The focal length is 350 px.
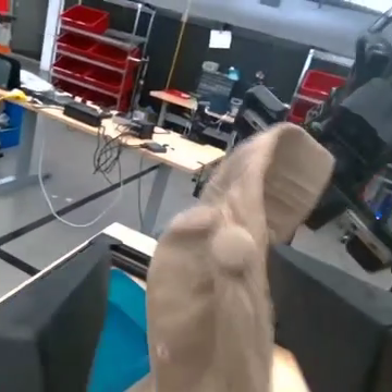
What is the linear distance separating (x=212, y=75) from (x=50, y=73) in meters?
2.56

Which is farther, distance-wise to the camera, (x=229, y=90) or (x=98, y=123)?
(x=229, y=90)

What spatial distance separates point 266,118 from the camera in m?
0.33

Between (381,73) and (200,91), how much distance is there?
495.6 centimetres

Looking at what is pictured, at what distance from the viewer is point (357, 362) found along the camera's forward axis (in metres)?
0.07

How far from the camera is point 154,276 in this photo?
5.72 inches

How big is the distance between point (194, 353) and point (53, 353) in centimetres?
8.5

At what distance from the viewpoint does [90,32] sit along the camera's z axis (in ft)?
16.83

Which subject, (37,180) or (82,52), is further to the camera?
(82,52)

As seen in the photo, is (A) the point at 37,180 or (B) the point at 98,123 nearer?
(B) the point at 98,123

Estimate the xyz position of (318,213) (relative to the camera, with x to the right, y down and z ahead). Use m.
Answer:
(0.098, 0.015, 0.297)

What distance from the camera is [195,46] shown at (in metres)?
5.14

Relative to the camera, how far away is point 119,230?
0.94 m

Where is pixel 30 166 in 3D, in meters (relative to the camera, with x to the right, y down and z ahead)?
(-1.496, -0.271, 3.044)

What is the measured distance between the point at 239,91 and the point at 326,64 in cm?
113.4

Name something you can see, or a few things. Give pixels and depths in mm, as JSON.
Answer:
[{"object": "tan hat", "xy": [243, 249], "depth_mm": 132}]

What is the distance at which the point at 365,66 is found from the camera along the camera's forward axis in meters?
0.35

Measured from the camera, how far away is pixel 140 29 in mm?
5215
